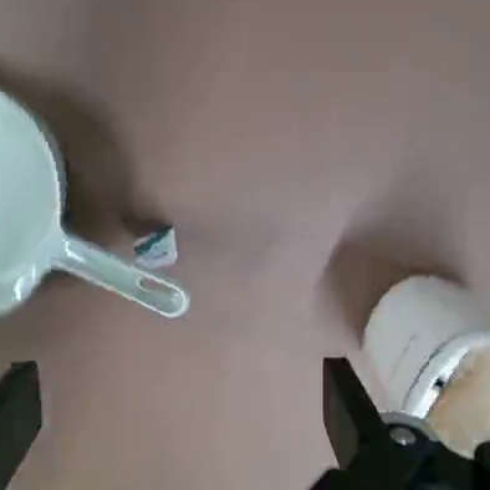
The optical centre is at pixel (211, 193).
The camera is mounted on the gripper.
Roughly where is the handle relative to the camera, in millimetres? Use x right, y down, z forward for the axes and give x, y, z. (-116, 61, 437)
